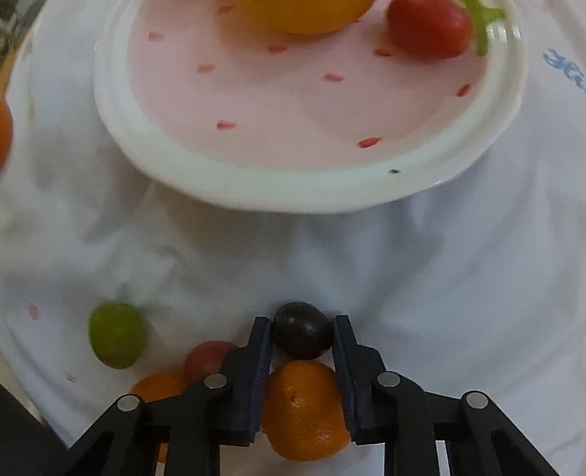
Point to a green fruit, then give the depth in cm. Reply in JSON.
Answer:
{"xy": [116, 334], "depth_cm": 10.8}

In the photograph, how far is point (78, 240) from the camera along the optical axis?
12.5 centimetres

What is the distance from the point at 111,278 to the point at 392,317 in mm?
131

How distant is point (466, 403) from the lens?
0.061 m

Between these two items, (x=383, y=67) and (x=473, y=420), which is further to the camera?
(x=383, y=67)

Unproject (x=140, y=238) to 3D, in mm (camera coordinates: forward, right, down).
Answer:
(123, -70, 0)

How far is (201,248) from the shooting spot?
11.9 centimetres

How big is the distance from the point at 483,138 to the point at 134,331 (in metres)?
0.162

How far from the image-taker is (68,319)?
0.125m

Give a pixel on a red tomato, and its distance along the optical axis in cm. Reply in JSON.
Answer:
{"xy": [427, 25], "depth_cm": 8.2}

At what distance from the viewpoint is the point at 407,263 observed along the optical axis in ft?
0.345

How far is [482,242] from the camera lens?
0.323 ft

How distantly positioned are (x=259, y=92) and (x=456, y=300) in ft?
0.388

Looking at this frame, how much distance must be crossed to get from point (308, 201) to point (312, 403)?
0.069 metres

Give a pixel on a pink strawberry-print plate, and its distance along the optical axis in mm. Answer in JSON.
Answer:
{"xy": [266, 182], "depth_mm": 99}

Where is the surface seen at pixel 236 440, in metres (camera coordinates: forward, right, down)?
(0.063, -0.016, 0.053)

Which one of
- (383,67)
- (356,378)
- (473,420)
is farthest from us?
(383,67)

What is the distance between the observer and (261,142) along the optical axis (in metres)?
0.111

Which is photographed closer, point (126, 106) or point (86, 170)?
point (126, 106)

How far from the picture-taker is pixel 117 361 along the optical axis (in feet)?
0.350
